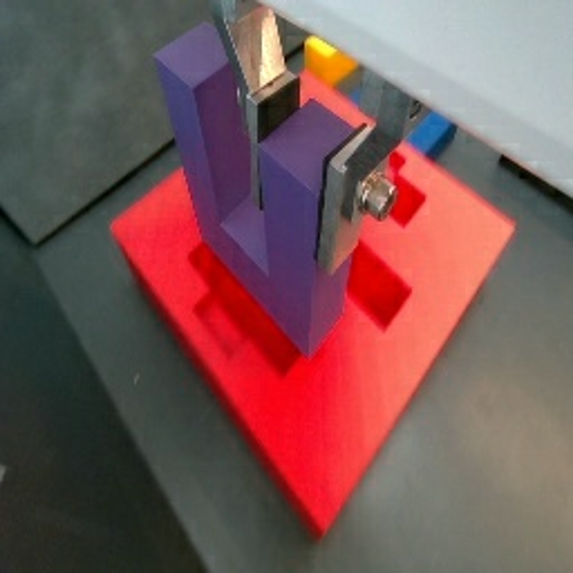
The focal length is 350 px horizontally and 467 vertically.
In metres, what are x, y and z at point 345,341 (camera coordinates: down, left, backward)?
(0.026, -0.044, -0.233)

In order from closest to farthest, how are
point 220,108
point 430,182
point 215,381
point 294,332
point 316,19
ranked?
point 316,19 → point 220,108 → point 294,332 → point 215,381 → point 430,182

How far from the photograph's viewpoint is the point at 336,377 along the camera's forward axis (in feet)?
0.731

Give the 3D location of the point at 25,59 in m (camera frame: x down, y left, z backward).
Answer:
(-0.159, 0.234, -0.321)

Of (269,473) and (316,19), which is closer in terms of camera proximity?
(316,19)

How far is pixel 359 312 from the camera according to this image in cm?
24.3

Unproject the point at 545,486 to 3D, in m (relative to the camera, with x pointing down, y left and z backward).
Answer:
(0.103, -0.185, -0.242)

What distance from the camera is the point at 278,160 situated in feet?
0.428

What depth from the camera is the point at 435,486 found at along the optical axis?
243 mm

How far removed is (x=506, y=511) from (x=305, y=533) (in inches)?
5.41

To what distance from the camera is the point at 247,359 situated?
22.9 cm

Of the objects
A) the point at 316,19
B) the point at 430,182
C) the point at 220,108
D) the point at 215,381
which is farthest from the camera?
the point at 430,182

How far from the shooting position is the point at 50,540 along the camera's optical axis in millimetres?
145

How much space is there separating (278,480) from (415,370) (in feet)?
0.335

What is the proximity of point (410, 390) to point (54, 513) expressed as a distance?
0.642 feet

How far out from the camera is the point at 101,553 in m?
0.164

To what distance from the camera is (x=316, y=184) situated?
125 millimetres

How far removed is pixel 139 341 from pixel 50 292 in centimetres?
9.5

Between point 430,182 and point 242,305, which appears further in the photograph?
point 430,182

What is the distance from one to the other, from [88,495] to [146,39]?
34.4 cm

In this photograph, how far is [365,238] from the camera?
27.1cm

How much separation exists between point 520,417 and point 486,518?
0.219 feet
